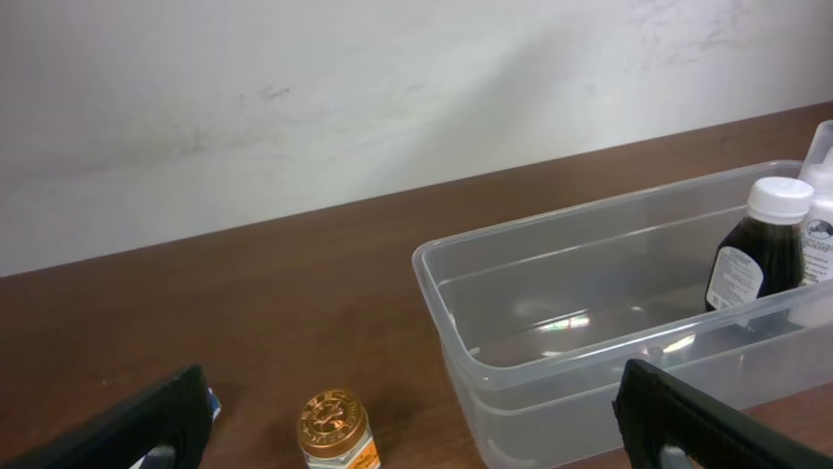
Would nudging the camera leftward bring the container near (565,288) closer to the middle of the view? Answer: no
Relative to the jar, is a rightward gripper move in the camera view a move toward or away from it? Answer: away from
